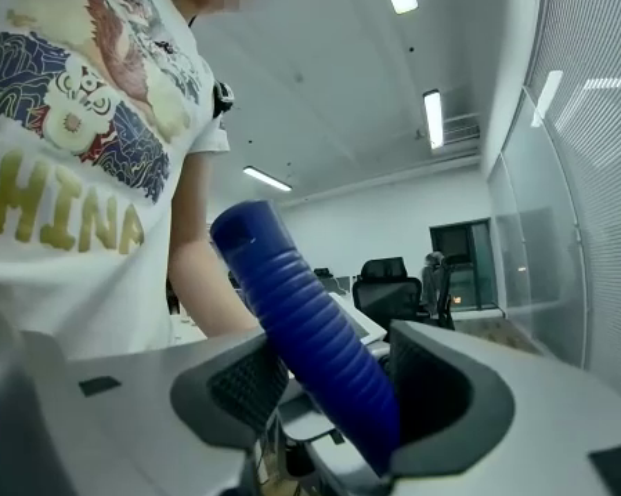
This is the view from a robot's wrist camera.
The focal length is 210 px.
**Question:** Could you estimate how far point [342, 142] is from the camera in metres? Round it. Leave out the unit.
**Answer:** 3.9

**Question:** Less than 1 m between the lens and point [318, 69]?
**Answer:** No

**Question:** am i right that the ribbed grip located at [313, 344] is further from camera than point [506, 69]
**Answer:** No

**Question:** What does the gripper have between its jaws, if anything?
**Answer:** A blue ribbed cylindrical object

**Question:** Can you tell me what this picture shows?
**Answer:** A gripper holds a blue ribbed object in an office-like room with black chairs, while a person in a white printed T-shirt stands close by on the left.

